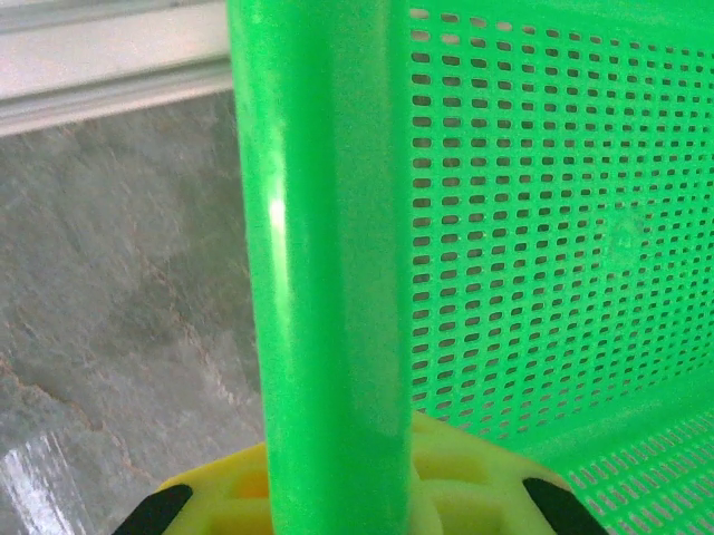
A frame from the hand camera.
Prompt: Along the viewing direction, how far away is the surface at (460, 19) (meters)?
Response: 0.142

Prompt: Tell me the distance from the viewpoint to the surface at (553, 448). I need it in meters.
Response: 0.190

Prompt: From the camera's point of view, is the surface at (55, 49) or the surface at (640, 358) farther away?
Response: surface at (640, 358)

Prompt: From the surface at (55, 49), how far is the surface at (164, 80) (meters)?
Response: 0.036

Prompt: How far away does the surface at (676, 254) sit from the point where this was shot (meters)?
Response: 0.210

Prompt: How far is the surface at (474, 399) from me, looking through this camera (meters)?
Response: 0.176

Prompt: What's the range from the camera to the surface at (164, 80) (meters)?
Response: 0.163

